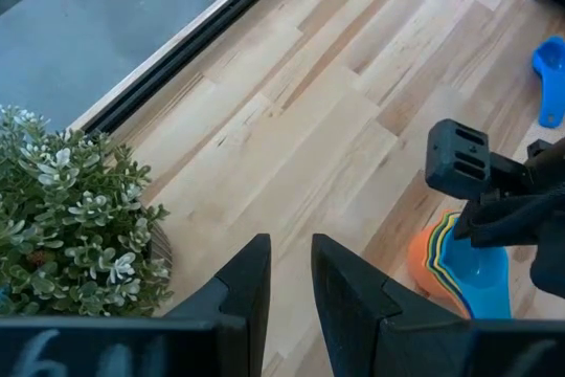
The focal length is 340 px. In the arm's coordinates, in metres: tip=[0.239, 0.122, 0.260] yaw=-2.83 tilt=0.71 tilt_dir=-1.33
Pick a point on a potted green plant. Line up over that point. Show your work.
Potted green plant: pixel (42, 229)
Where the gripper would land: (259, 298)
Offset right in the picture: about -0.118 m
Offset up in the picture: about 0.020 m
Picture right, in the arm's axes = (cos(yaw), sin(yaw)) = (cos(-2.83), sin(-2.83)) = (-0.952, -0.307)
Picture up, in the arm's axes = (-sin(yaw), cos(yaw)) = (0.307, -0.952)
Move = offset right * picture right + offset up * picture up = -0.118 * (-0.952, -0.307) + 0.020 * (0.307, -0.952) = (0.118, 0.017) m
Target = tip + move = (0.239, 0.122) + (0.118, 0.017) = (0.357, 0.139) m
Distance to move = sqrt(0.118^2 + 0.017^2) = 0.119 m
Already lined up (within 0.02 m)? 0.119 >= 0.02, so no
